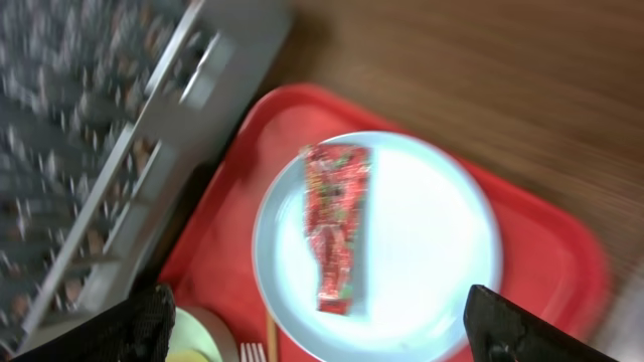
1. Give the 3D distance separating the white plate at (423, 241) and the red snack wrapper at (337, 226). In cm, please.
6.8
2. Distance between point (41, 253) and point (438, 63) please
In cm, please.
43.5
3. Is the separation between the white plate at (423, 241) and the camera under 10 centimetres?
no
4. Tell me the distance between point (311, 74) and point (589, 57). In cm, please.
22.1
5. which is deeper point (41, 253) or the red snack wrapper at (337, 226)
point (41, 253)
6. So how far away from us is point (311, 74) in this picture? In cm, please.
30.1
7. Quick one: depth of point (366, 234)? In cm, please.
26.7
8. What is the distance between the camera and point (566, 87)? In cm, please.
25.0
